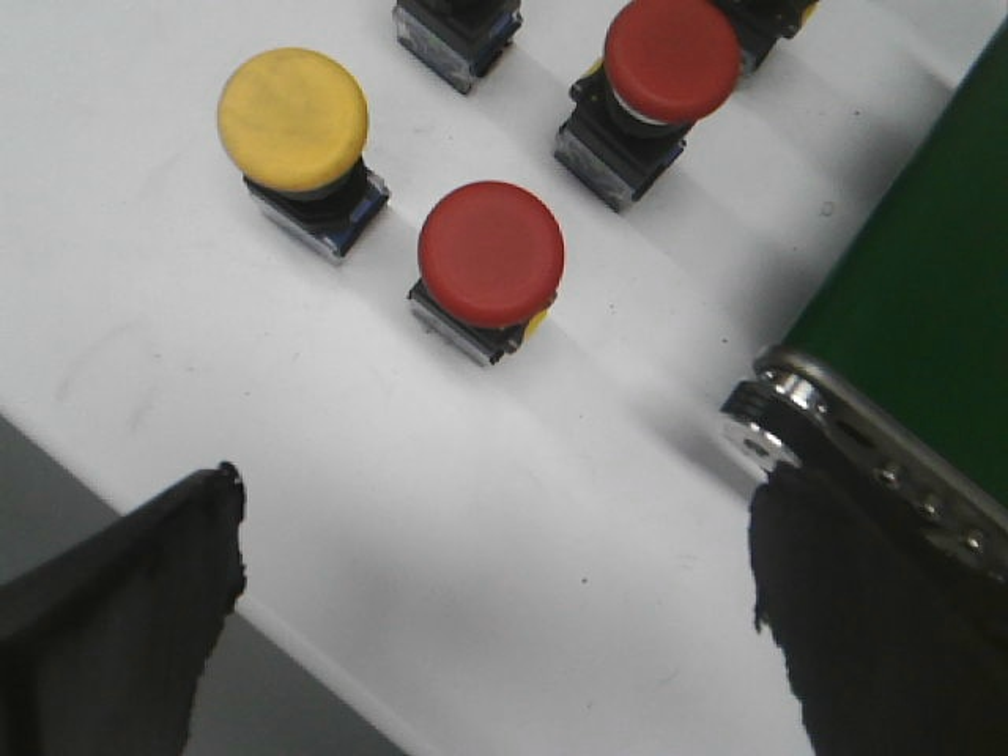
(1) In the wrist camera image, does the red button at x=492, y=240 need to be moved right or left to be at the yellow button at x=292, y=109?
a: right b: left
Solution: b
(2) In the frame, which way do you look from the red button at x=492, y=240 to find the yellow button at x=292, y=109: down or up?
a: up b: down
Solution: a
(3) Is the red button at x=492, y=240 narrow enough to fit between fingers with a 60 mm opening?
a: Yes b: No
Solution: a
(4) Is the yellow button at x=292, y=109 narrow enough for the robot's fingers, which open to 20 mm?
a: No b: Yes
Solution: a
